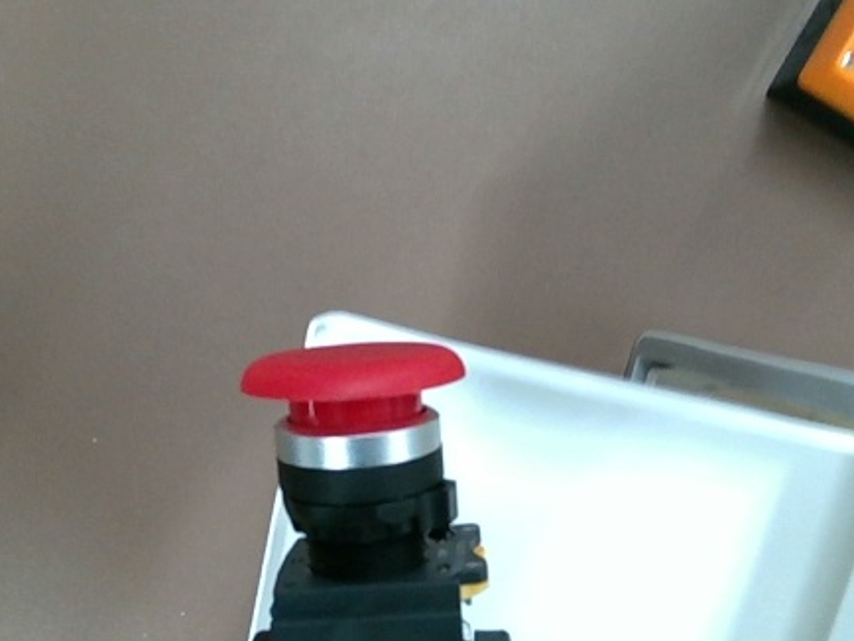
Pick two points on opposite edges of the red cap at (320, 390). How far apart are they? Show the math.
Real size ≈ 3.3 cm
Opposite edges: (251, 395), (443, 383)
Size in pixels = √((443 − 251)² + (395 − 383)²) = 192 px
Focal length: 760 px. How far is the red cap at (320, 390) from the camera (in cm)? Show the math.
Distance from the camera = focal length × real size / size in pixels = 760 × 3.3 / 192 = 13.1 cm
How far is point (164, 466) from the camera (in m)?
0.413
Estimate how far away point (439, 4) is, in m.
0.375
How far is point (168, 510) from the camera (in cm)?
41.7
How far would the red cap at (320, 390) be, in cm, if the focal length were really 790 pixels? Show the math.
Distance from the camera = focal length × real size / size in pixels = 790 × 3.3 / 192 = 13.6 cm
